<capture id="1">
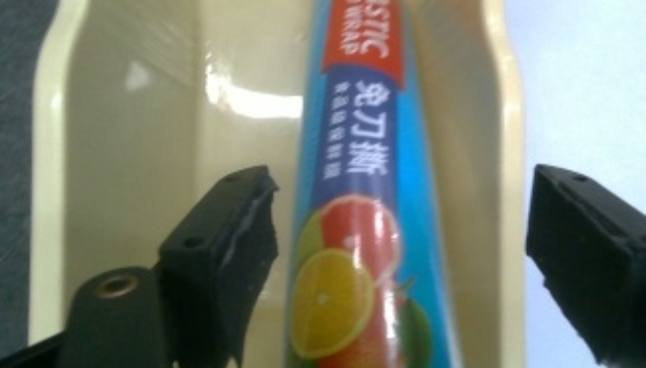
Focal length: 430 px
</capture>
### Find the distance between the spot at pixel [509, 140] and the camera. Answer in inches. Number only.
6.2

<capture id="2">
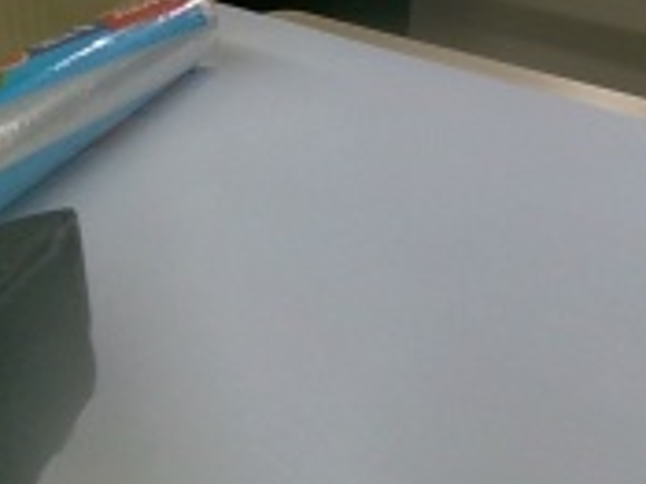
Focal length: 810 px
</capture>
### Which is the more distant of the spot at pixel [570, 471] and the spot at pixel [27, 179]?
spot at pixel [27, 179]

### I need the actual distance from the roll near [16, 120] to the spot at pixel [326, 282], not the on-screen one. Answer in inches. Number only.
6.2

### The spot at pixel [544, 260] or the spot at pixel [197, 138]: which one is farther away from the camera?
spot at pixel [197, 138]

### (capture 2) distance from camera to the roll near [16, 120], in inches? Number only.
14.3

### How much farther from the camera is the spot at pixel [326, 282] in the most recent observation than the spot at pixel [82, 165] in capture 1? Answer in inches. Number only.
6.6

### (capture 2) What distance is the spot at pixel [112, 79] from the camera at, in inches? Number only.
17.1

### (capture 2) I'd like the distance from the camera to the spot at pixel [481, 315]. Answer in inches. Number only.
11.9

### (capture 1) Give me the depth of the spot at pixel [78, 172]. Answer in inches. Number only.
6.0

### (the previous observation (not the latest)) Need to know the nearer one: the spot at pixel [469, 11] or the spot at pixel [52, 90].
spot at pixel [52, 90]

